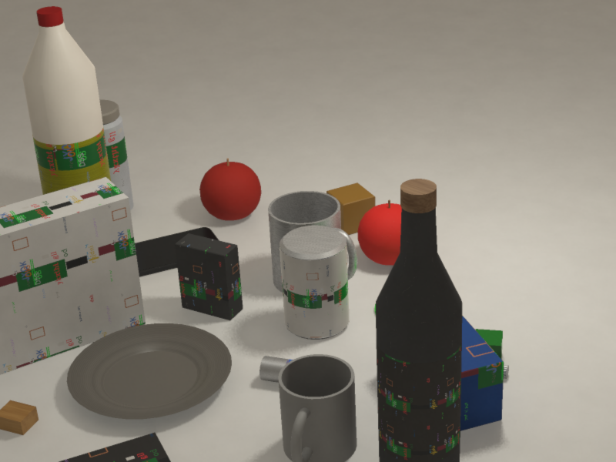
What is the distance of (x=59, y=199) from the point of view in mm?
1297

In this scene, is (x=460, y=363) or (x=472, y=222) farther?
(x=472, y=222)

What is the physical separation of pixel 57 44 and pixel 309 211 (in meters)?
0.362

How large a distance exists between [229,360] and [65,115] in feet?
1.264

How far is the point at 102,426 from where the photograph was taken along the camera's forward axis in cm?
120.8

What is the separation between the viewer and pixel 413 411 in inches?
41.20

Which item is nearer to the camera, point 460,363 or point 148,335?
point 460,363

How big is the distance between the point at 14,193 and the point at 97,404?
1.847ft

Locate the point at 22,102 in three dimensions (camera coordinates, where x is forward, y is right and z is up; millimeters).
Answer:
(1993, -480, 216)

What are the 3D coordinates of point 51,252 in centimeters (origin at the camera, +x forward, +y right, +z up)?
(127.0, -27.5, -2.3)

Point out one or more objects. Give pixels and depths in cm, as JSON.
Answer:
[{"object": "block", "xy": [18, 417], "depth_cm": 120.0}, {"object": "bottle", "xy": [64, 108], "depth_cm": 142.9}]

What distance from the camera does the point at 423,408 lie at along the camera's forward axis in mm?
1044

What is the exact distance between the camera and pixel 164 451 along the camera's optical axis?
44.99 inches

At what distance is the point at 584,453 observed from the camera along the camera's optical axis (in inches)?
44.69

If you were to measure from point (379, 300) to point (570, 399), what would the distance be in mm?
296

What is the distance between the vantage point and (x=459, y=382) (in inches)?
41.64

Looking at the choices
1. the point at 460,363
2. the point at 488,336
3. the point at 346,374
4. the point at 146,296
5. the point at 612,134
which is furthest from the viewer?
the point at 612,134

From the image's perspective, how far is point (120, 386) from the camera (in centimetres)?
126.0
